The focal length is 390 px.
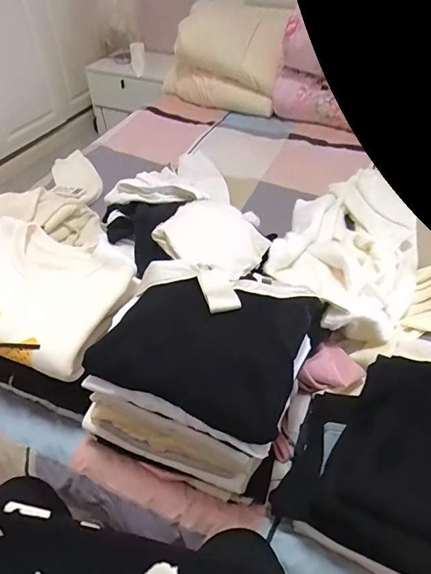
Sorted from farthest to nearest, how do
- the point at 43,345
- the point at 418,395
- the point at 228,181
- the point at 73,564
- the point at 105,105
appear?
the point at 105,105 > the point at 228,181 > the point at 43,345 > the point at 418,395 > the point at 73,564

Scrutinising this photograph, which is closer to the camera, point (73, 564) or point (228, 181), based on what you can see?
point (73, 564)

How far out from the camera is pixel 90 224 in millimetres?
1098

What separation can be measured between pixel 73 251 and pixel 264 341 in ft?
1.232

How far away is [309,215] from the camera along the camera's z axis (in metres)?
1.045

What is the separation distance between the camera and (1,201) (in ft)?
3.296

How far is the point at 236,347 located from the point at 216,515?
25.6 cm

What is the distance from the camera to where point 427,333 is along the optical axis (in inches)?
33.84

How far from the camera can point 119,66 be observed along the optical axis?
2037 millimetres

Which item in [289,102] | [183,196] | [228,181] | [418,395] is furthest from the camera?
[289,102]

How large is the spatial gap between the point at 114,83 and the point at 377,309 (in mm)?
1886

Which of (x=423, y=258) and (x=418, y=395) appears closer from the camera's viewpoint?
(x=418, y=395)

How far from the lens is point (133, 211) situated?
34.48 inches

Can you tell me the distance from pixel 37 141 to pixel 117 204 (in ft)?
4.582

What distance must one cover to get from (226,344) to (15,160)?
1.879 meters

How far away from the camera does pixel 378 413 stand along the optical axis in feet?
1.673

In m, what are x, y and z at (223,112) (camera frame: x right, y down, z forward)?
(0.031, -0.733, 1.676)

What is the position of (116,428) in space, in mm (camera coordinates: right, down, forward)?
(-146, 209, 561)

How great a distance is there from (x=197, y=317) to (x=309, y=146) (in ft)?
3.690

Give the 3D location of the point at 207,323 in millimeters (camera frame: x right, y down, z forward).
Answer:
(-11, 49, 525)

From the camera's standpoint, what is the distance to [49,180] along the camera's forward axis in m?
1.241

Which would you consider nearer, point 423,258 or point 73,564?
point 73,564

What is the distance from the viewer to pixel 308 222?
101.7 centimetres
